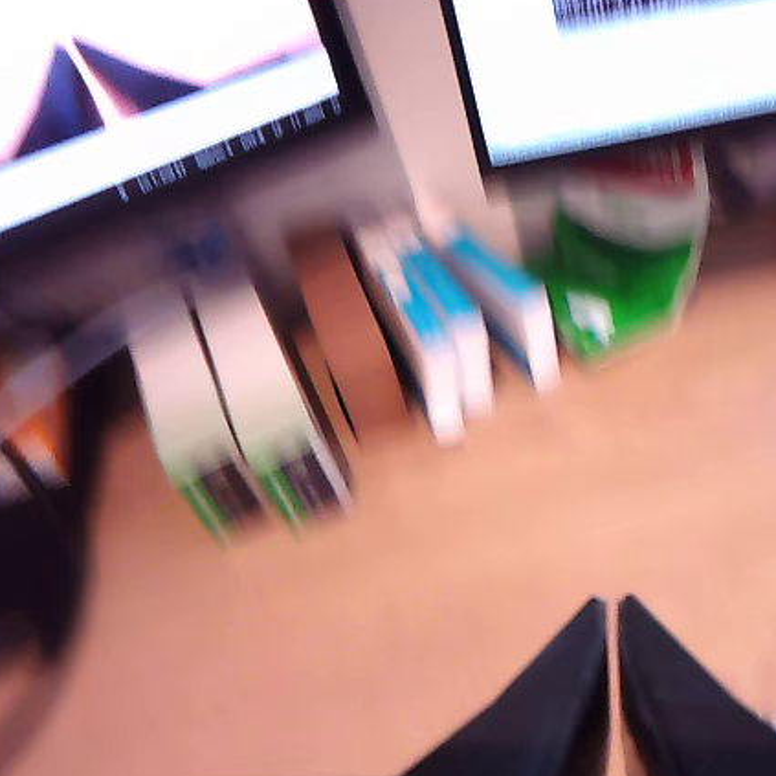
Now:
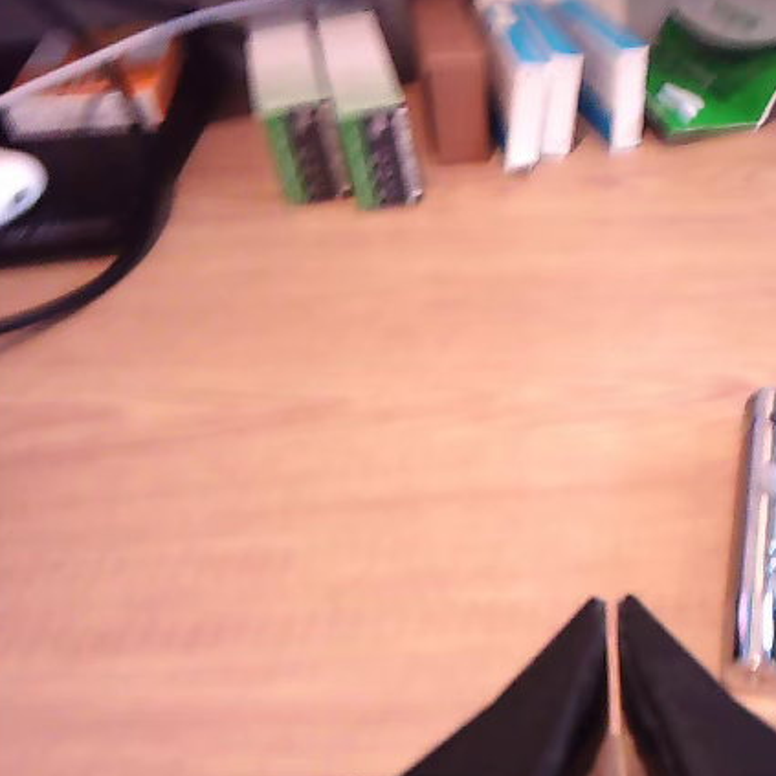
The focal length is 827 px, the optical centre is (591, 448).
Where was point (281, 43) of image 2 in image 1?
[170, 365]
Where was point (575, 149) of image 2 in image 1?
[497, 390]
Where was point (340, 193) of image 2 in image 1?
[270, 514]
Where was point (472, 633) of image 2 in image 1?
out of view
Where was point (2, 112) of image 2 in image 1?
out of view
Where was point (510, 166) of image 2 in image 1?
[439, 438]
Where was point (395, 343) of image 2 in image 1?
[367, 718]
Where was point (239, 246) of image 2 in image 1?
[179, 611]
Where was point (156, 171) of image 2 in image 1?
[74, 538]
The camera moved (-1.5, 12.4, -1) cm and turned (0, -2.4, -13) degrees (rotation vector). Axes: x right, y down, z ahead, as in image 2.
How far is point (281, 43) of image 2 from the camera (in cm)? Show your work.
Same point in image 1: (170, 365)
Lens distortion: small
With the camera's turn undone = (170, 365) rotated by (0, 2.4, 13) degrees = (241, 280)
Parallax in y = 280 - 43 = 237 px
Pixels from centre = 280 - 448 = -168 px
Depth = (focal length * move down - pixels from centre * move ahead) / parallax = (827 * 12.4 - (-168) * (-1)) / 237 = (10254.8 - 168) / 237 = 10086.8 / 237 = 42.6 cm
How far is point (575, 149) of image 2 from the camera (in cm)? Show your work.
Same point in image 1: (497, 390)
Lens distortion: small
With the camera's turn undone = (497, 390) rotated by (0, 2.4, 13) degrees = (547, 375)
Parallax in y = 375 - 149 = 226 px
Pixels from centre = 375 - 448 = -73 px
Depth = (focal length * move down - pixels from centre * move ahead) / parallax = (827 * 12.4 - (-73) * (-1)) / 226 = (10254.8 - 73) / 226 = 10181.8 / 226 = 45.1 cm
